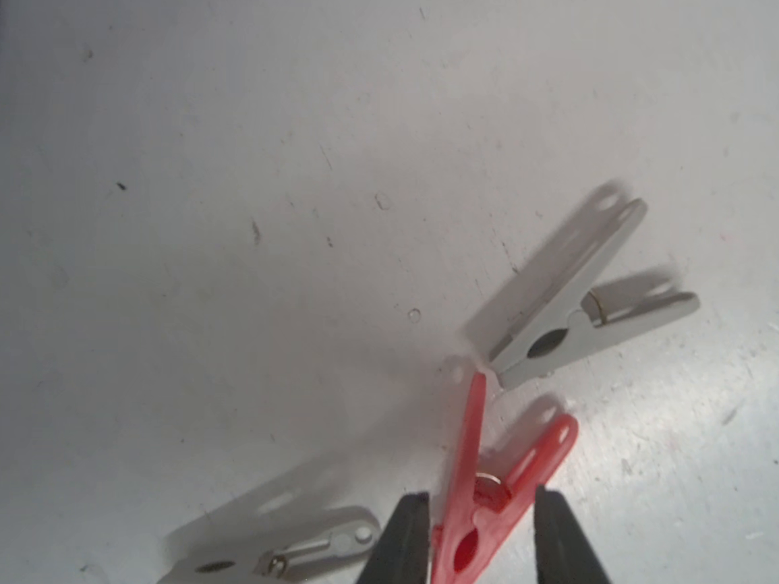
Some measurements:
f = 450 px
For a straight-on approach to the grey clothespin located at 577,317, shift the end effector 3.7 cm right and 1.0 cm up.
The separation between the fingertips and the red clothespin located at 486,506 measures 3.7 cm.
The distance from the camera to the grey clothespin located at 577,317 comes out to 12.9 cm.
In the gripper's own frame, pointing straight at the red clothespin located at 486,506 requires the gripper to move down.
